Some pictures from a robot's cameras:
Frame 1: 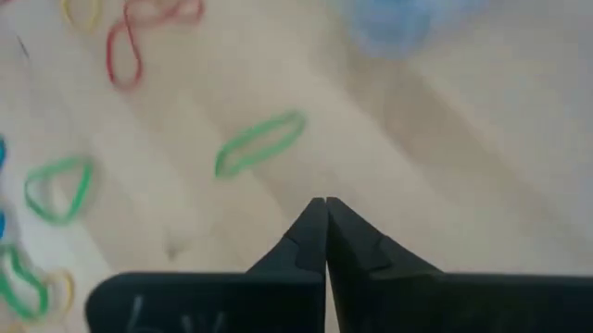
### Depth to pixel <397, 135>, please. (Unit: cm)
21.3 centimetres

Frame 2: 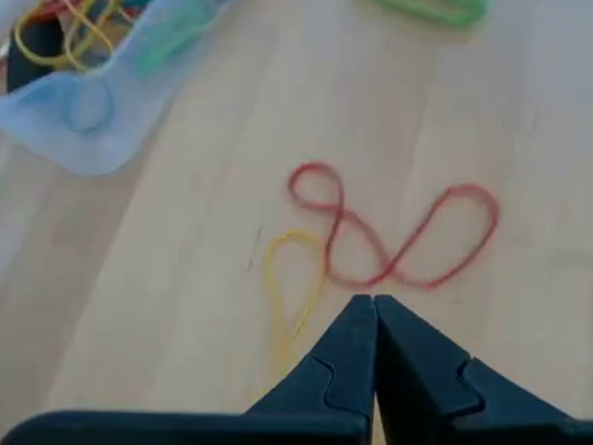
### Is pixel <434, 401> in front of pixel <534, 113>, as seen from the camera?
yes

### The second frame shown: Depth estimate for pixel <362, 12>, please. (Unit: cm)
28.5 centimetres

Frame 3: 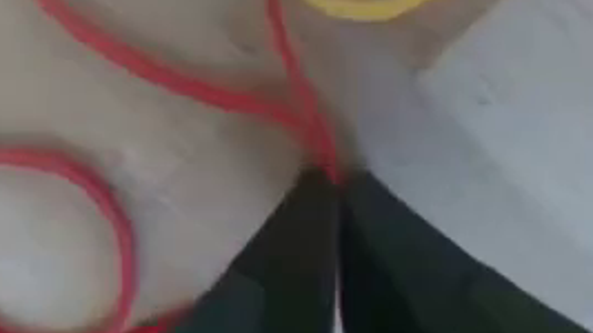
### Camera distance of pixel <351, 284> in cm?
8.8 centimetres

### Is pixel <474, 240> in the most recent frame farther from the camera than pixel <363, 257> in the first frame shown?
yes

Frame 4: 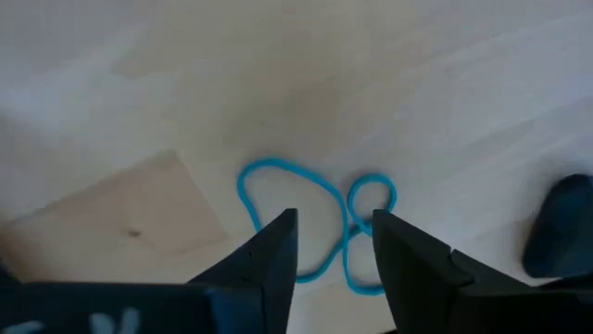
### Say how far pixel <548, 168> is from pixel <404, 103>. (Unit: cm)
7.5 centimetres

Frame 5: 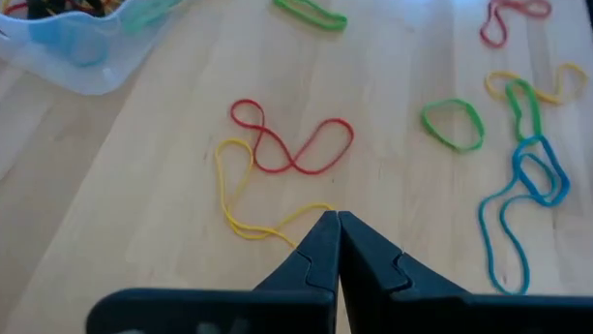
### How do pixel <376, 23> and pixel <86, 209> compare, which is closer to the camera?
pixel <86, 209>

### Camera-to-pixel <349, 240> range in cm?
8.2 centimetres

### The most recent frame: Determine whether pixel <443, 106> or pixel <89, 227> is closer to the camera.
pixel <89, 227>

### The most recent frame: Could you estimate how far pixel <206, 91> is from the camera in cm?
26.4 centimetres

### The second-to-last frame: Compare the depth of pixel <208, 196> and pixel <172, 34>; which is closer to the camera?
pixel <172, 34>

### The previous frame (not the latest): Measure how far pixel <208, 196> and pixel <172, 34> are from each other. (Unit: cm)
6.7 centimetres

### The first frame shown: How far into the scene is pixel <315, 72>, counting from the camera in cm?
22.9 centimetres

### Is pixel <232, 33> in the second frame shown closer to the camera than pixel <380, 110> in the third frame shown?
no

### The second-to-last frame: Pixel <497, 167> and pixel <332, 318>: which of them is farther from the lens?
pixel <332, 318>

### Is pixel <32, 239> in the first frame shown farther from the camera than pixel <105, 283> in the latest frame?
yes

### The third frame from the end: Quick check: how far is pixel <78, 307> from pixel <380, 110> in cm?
5.6 centimetres

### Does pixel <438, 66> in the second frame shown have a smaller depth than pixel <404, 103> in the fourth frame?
no

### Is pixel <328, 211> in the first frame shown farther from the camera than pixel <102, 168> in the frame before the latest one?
no

